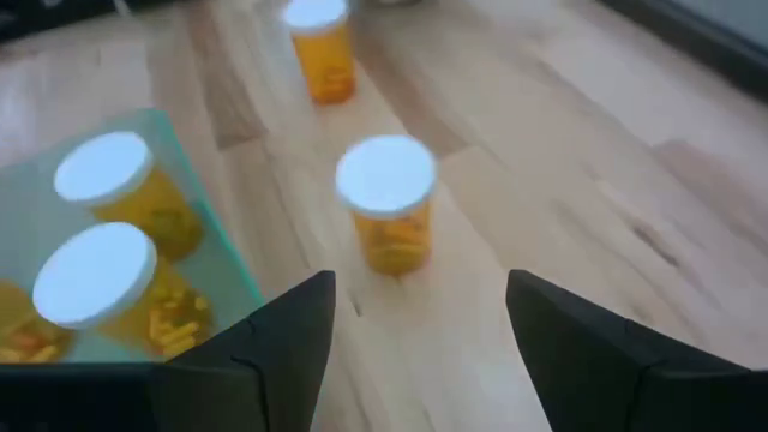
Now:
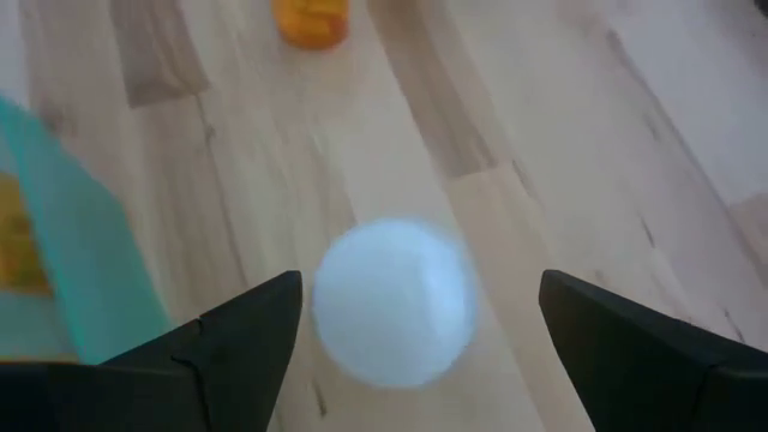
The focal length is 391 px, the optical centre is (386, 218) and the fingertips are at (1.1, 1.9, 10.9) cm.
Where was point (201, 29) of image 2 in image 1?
[261, 103]
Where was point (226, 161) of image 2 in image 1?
[282, 173]
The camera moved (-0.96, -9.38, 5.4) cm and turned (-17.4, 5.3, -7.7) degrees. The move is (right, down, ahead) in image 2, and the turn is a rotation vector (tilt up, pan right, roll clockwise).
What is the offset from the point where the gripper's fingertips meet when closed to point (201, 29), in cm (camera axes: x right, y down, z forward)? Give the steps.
Same point in image 1: (261, 103)
Lens distortion: small
With the camera's turn undone = (261, 103) rotated by (17.4, -5.3, 7.7) degrees = (224, -74)
Shift in y = -74 - 29 = -103 px
Pixels from centre = -74 - 218 = -292 px
Depth = (focal length * move down - pixels from centre * move ahead) / shift = (391 * (-9.38) - (-292) * 5.4) / (-103) = (-3667.58 - (-1576.8)) / (-103) = -2090.78 / (-103) = 20.3 cm
Right of the camera: about -9.8 cm
Down from the camera: about -9.9 cm
From the fingertips = (right, down, depth) - fingertips = (-9.8, -9.9, 20.3) - (1.1, 1.9, 10.9) = (-10.9, -11.8, 9.4) cm
Would closing now pinch that exact spot? no
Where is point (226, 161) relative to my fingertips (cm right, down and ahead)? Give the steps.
Same point in image 1: (282, 173)
Lens distortion: small
With the camera's turn undone = (282, 173) rotated by (17.4, -5.3, 7.7) degrees = (247, 22)
Shift in y = 22 - 161 = -139 px
Pixels from centre = 22 - 218 = -196 px
Depth = (focal length * move down - pixels from centre * move ahead) / shift = (391 * (-9.38) - (-196) * 5.4) / (-139) = (-3667.58 - (-1058.4)) / (-139) = -2609.18 / (-139) = 18.8 cm
Right of the camera = (x - centre x) * depth / focal length = (226 - 386) * 18.8 / 391 = -7.7 cm
Down from the camera = (y - centre y) * depth / focal length = (161 - 218) * 18.8 / 391 = -2.7 cm
From the fingertips = (right, down, depth) - fingertips = (-7.7, -2.7, 18.8) - (1.1, 1.9, 10.9) = (-8.8, -4.6, 7.9) cm
Would closing now pinch that exact spot? no
